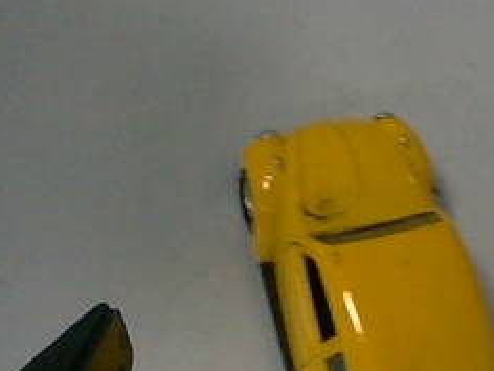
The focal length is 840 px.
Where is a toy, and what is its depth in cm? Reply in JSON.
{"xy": [377, 334], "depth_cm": 17.4}
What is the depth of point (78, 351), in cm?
8.9
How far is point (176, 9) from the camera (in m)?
0.243
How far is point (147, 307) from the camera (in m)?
0.205
